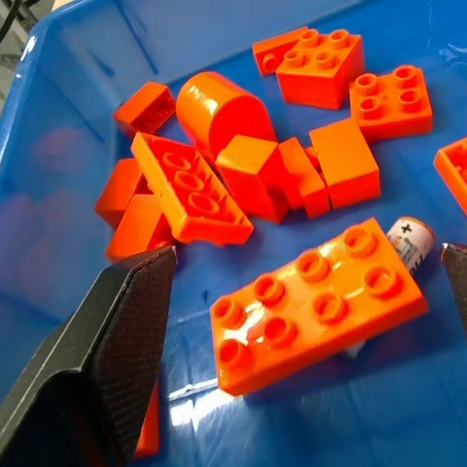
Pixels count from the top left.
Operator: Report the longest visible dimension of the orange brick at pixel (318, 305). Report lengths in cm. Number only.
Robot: 6.0
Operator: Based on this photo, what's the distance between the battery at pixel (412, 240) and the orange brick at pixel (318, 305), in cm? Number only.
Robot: 3.6
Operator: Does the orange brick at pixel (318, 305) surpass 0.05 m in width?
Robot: no
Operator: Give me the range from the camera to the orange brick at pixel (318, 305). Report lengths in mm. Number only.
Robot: 112
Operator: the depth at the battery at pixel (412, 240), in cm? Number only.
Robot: 11.9
